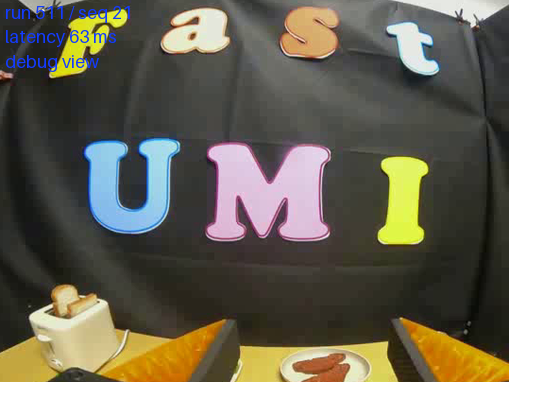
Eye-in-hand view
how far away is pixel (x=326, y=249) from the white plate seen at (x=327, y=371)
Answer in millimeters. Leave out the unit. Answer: 385
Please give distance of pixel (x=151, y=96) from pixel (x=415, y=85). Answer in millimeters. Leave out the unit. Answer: 845
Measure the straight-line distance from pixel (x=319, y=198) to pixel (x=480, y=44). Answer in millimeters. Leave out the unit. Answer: 971
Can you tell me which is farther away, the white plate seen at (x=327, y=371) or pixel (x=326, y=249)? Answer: pixel (x=326, y=249)
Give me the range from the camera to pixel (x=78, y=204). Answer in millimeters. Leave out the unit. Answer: 875
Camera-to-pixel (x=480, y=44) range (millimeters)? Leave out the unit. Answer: 843
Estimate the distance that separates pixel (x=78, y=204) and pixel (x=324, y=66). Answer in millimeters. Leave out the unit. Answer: 913
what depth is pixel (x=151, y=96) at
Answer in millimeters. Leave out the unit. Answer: 900
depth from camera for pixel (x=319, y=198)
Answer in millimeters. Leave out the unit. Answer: 829
